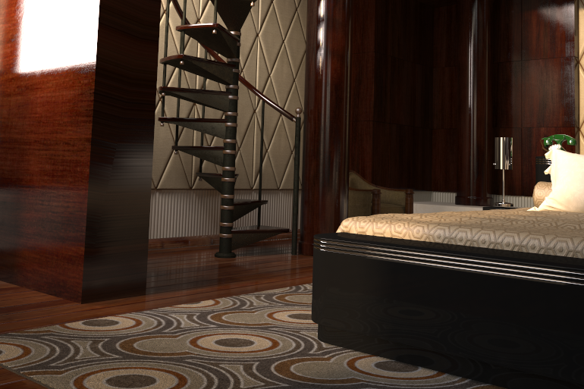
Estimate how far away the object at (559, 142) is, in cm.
385.6
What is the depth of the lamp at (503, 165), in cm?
380.2
